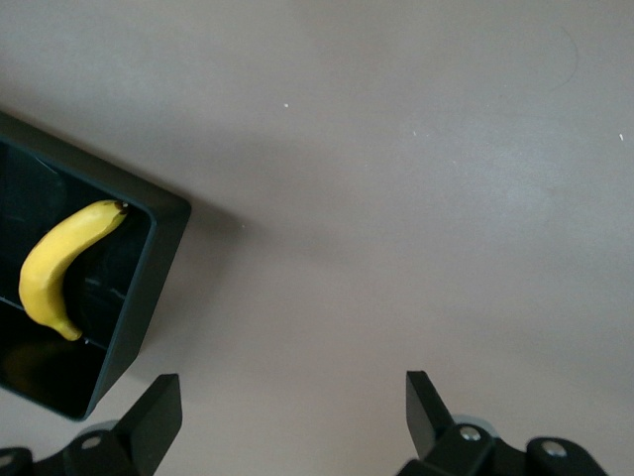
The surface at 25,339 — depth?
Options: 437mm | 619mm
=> 437mm
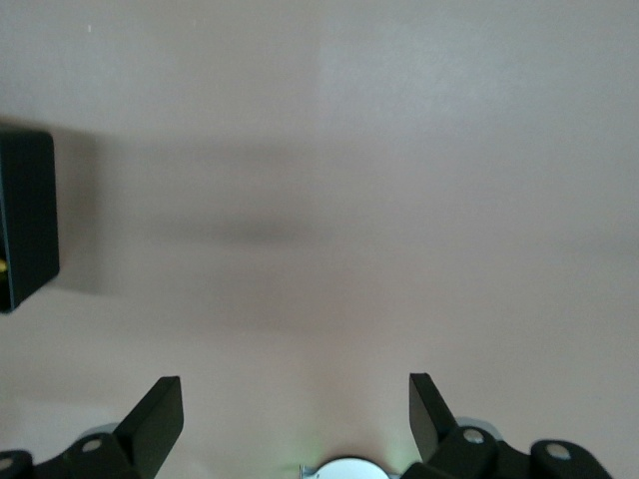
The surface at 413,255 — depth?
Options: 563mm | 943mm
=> 563mm
